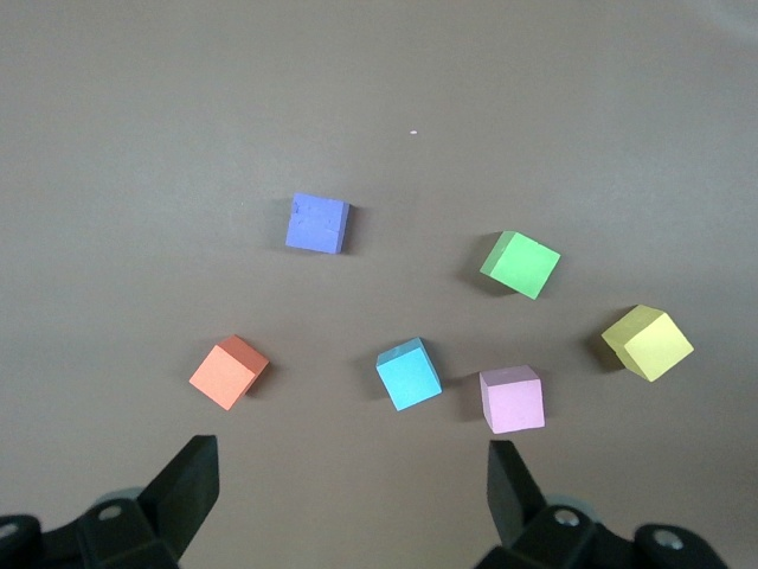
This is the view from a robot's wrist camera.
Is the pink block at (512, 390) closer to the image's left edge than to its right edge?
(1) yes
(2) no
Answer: 2
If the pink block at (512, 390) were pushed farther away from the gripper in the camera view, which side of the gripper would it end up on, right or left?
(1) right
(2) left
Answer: 1
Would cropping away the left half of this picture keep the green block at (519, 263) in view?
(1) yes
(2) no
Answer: 1
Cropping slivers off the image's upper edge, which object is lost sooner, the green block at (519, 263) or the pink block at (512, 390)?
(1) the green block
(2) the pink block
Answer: 1
